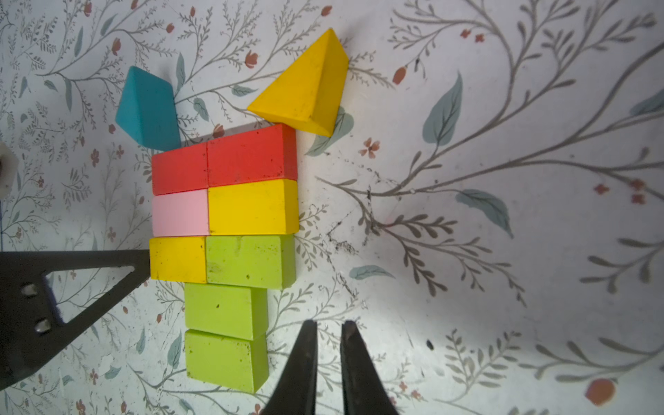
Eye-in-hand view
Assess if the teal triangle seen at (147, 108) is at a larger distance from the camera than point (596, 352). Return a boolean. True
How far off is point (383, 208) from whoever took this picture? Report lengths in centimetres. 12.5 centimetres
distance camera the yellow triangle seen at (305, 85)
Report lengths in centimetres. 11.1 centimetres
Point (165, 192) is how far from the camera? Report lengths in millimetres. 174 millimetres
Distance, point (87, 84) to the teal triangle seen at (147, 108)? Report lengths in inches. 6.1 inches
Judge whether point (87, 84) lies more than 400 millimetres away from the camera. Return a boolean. False
